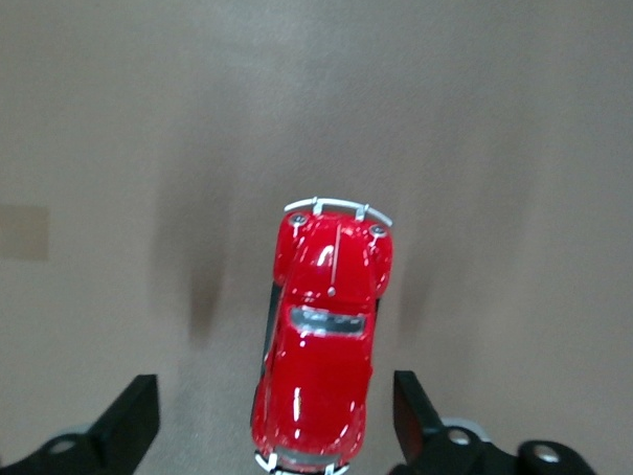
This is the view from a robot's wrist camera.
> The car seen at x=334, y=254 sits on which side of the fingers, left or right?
Right.
